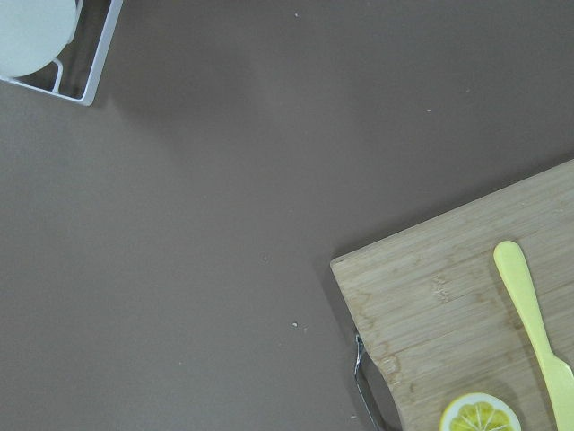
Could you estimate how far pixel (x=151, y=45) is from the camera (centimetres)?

35.0 centimetres

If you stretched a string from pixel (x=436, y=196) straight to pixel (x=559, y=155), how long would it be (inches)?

4.1 inches

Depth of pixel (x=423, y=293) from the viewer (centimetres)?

32.7 centimetres

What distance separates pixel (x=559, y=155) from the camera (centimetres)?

33.9 centimetres

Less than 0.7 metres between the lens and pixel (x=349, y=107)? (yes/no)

Yes

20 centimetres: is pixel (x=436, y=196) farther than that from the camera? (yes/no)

Yes

